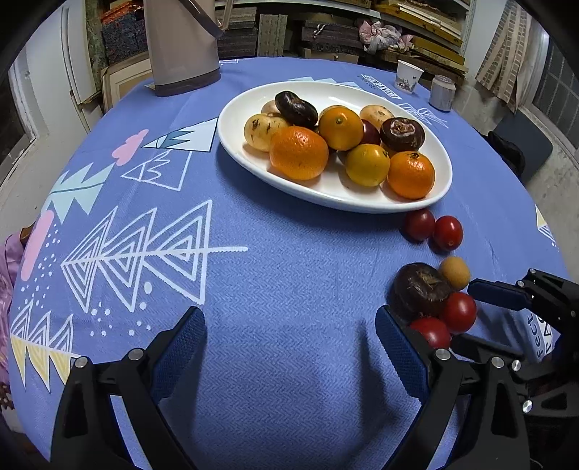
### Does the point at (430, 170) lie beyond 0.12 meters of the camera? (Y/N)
Y

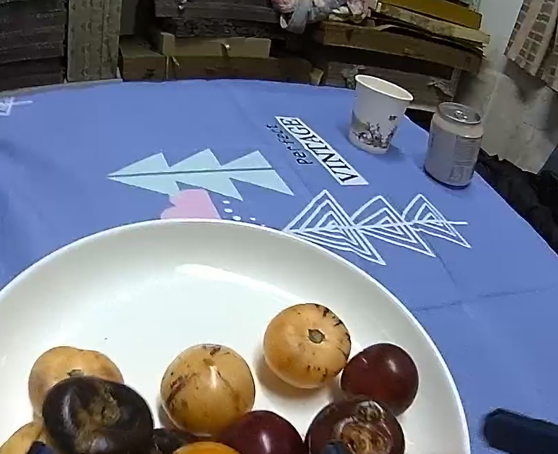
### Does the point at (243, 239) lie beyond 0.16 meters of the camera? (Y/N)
Y

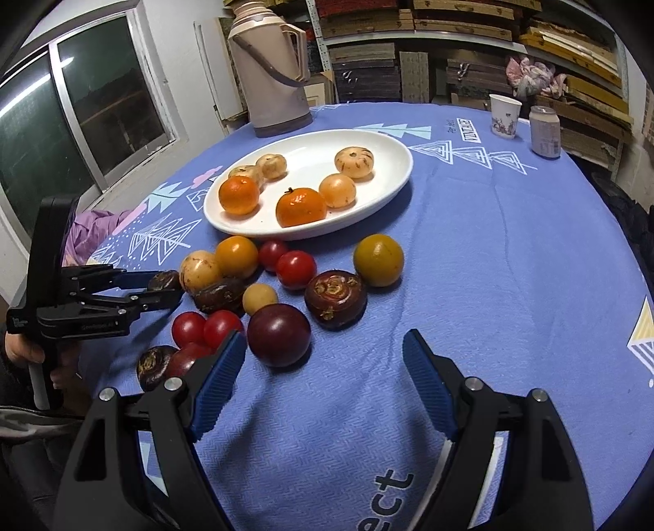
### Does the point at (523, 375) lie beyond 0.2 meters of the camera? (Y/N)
N

